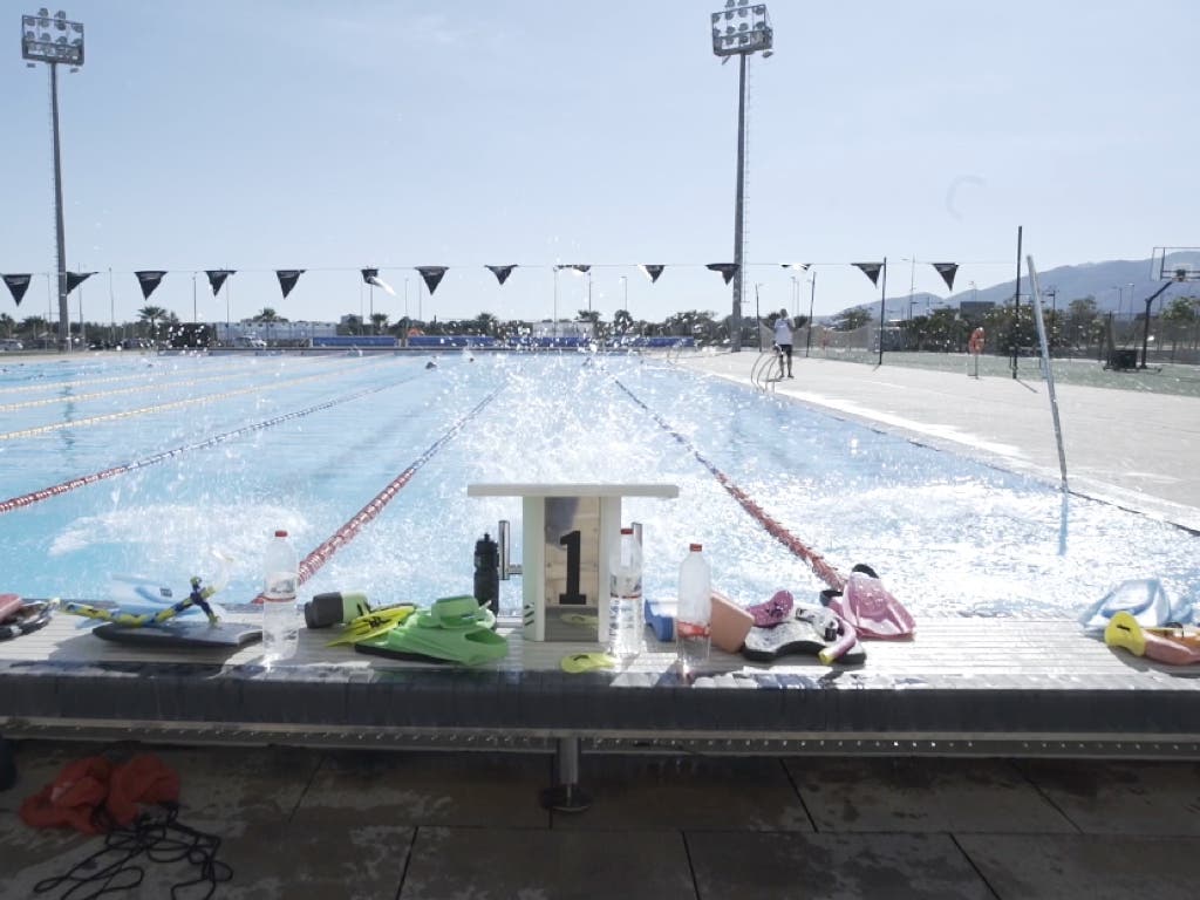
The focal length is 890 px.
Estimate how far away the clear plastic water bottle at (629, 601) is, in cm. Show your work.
Endpoints: (628, 526), (627, 660)
Physical size ≈ 39.8 cm
Apparent size = √((628 − 627)² + (660 − 526)²) = 134 px
Depth = focal length × physical size ÷ apparent size = 890 × 39.8 ÷ 134 = 264.3 cm
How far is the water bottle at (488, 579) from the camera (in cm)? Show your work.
Endpoints: (489, 533), (489, 609)
Physical size ≈ 26.0 cm
Apparent size = 609 − 533 = 76 px
Depth = focal length × physical size ÷ apparent size = 890 × 26.0 ÷ 76 = 304.5 cm
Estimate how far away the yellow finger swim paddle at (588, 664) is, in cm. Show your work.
Endpoints: (560, 665), (616, 660)
Physical size ≈ 15.7 cm
Apparent size = √((616 − 560)² + (665 − 660)²) = 56 px
Depth = focal length × physical size ÷ apparent size = 890 × 15.7 ÷ 56 = 249.5 cm
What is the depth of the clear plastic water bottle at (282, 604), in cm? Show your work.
Endpoints: (280, 529), (280, 661)
Physical size ≈ 38.8 cm
Apparent size = 661 − 529 = 132 px
Depth = focal length × physical size ÷ apparent size = 890 × 38.8 ÷ 132 = 261.6 cm
